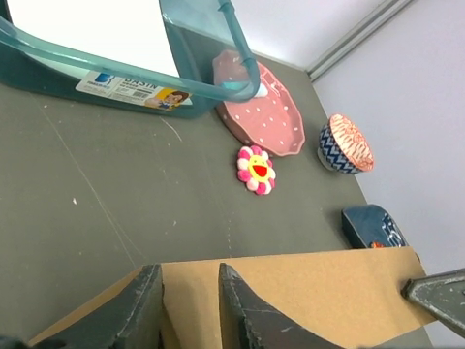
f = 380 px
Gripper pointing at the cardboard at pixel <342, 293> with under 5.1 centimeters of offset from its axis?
No.
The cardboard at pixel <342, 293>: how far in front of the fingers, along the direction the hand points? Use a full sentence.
In the gripper's forward direction, the gap from the tips to the cardboard at pixel <342, 293> measures 33 millimeters.
